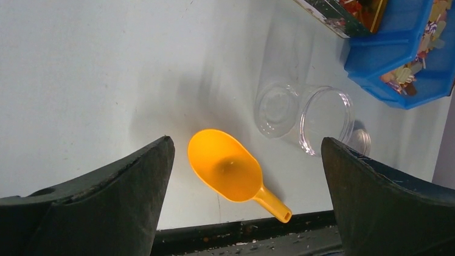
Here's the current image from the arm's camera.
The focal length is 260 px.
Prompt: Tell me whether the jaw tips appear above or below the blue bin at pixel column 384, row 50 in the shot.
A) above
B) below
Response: B

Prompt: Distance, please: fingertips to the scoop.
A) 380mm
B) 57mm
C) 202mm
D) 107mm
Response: C

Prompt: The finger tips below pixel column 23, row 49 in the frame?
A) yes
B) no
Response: A

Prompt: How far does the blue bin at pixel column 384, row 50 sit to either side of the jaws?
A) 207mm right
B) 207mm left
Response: A

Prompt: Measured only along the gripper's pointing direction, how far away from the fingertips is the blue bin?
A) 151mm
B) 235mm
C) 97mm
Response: B

